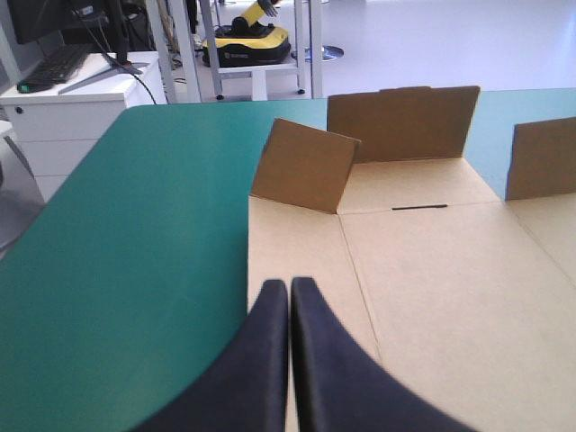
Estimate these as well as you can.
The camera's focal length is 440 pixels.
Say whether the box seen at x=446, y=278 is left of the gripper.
No.

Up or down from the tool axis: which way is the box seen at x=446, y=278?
down

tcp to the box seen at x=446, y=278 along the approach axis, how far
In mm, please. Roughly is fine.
209

